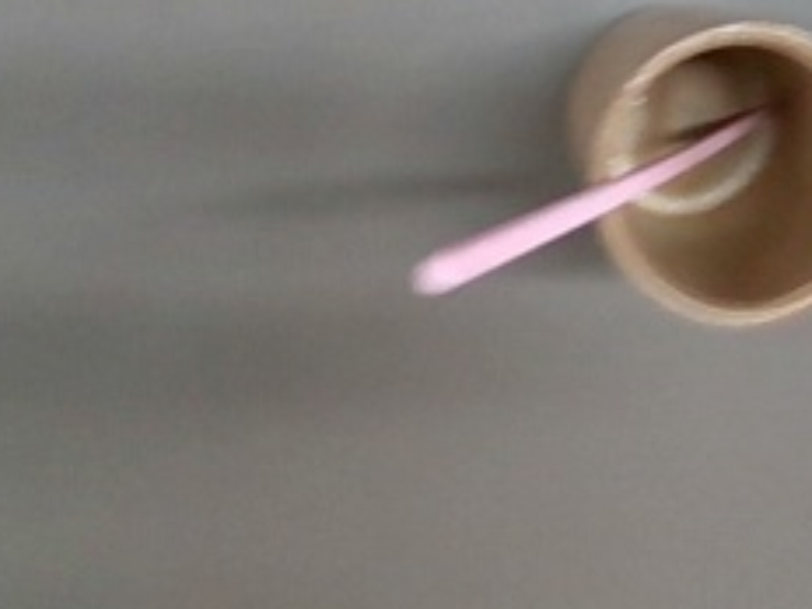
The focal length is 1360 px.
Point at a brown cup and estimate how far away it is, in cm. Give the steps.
Position in the image: (764, 229)
Edges: (731, 19), (731, 323)
Apparent size = 323 - 19 = 304 px
Actual size ≈ 8.5 cm
Distance = focal length · actual size / apparent size = 1360 · 8.5 / 304 = 38.0 cm
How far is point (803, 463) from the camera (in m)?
0.50
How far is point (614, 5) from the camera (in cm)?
46.4
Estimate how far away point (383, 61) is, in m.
0.46
